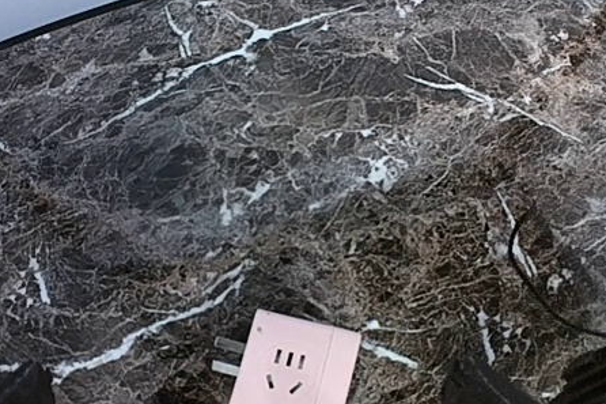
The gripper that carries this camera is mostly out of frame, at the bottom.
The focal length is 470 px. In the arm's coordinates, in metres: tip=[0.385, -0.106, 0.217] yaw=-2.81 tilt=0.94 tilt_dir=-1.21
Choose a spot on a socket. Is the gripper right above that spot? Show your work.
Socket: at (294, 376)
Going straight down, the gripper lands at: (268, 392)
Gap right in the image ≈ 0.013 m
Gap up in the image ≈ 0.008 m
Image right, in the arm's axes = (cos(yaw), sin(yaw)) = (cos(-2.81), sin(-2.81)) = (-0.946, -0.326)
Image up, in the arm's axes = (-sin(yaw), cos(yaw)) = (0.326, -0.946)
Move = gap right * image right + gap up * image up = 0.013 * (-0.946, -0.326) + 0.008 * (0.326, -0.946) = (-0.010, -0.012) m
New position = tip + move = (0.385, -0.106) + (-0.010, -0.012) = (0.375, -0.118) m
Distance to move = sqrt((-0.010)^2 + (-0.012)^2) = 0.016 m
Lined up (within 0.02 m)? 0.016 < 0.02, so yes
